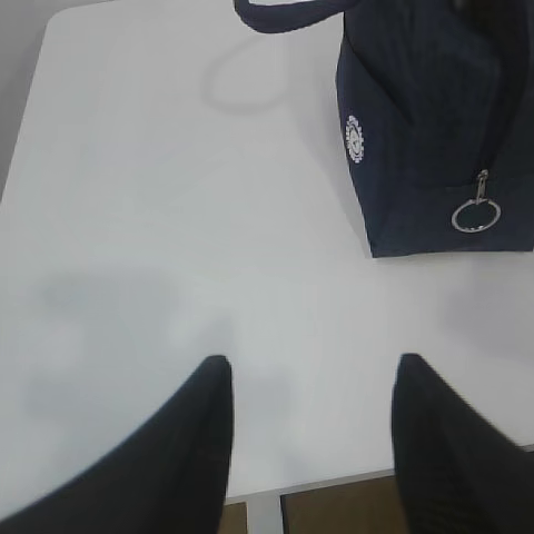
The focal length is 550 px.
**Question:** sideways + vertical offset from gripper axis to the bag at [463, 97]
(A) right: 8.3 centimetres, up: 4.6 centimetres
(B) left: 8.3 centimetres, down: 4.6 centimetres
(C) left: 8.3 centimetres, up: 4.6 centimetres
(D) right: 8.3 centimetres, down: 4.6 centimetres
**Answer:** A

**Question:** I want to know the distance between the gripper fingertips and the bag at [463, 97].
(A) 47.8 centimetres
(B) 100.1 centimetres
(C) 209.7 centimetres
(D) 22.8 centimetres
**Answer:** D

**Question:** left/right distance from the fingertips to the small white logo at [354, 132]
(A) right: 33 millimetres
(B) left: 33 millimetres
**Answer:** A

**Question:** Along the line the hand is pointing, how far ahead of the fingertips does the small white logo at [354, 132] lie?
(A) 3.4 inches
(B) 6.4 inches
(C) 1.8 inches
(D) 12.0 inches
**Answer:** D

